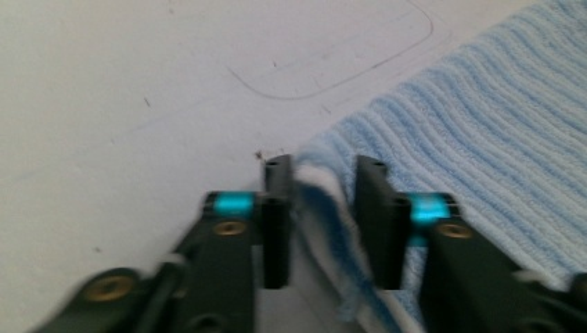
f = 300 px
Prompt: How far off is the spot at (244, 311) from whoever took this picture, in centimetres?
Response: I'd estimate 5 centimetres.

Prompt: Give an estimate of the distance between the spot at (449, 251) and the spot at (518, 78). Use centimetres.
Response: That's roughly 17 centimetres.

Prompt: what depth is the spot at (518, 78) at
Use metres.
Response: Its depth is about 0.18 metres.

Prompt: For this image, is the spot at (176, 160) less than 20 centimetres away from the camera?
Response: Yes

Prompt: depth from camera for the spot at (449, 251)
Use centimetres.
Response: Its depth is about 6 centimetres.

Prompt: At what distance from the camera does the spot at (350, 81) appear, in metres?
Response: It's about 0.16 metres away.

